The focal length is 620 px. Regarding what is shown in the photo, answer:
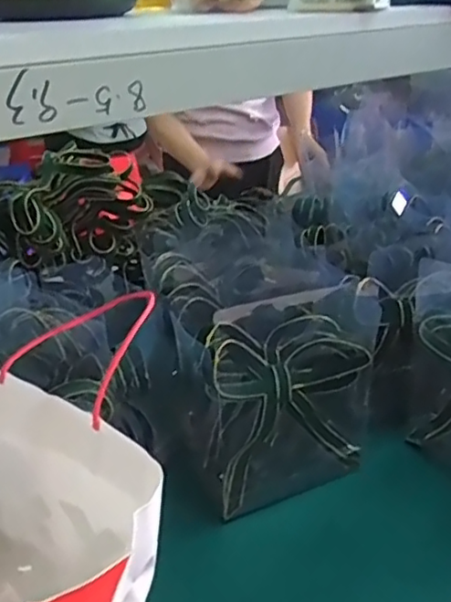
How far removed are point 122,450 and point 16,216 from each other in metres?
0.527

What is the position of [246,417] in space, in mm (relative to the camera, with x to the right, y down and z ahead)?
(24, 127, 689)

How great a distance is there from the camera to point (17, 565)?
22.43 inches

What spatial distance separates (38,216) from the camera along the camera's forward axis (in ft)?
2.899

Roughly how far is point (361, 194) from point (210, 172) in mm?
442

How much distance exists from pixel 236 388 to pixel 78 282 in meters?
0.474

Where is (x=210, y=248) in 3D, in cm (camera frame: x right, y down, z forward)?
(-2.5, -8.8, 104.9)

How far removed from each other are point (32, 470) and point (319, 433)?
311mm

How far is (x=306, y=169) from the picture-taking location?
4.351 feet

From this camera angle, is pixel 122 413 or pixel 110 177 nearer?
pixel 122 413

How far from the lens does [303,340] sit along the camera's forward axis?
66.7cm

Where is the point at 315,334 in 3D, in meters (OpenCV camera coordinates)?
(0.096, 0.036, 0.661)

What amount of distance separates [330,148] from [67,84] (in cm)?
126.9

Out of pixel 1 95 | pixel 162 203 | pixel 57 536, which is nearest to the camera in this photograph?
pixel 1 95

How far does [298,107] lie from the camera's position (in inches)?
65.67

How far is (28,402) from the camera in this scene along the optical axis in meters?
0.495

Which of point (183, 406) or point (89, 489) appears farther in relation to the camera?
point (183, 406)

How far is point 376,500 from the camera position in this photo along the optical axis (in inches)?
27.04

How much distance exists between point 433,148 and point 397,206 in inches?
16.89

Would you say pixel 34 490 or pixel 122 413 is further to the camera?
pixel 122 413

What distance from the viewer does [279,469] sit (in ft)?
2.292

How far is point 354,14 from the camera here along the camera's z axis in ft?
1.712

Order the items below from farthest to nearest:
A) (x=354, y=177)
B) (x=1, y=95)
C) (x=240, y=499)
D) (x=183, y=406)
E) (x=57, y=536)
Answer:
(x=354, y=177) → (x=183, y=406) → (x=240, y=499) → (x=57, y=536) → (x=1, y=95)
